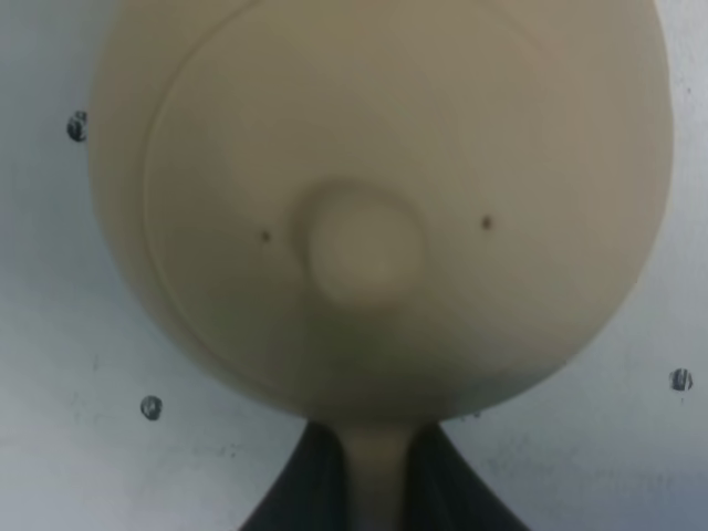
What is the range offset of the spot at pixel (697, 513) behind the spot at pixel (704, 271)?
2.7 centimetres.

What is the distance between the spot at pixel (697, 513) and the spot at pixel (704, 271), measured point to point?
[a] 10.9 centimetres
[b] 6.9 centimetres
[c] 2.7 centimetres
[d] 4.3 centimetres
b

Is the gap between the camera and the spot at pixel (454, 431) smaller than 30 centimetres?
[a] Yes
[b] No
a

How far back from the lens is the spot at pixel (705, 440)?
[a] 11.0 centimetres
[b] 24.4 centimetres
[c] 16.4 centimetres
c

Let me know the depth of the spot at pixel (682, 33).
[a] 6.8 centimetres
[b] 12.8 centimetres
b

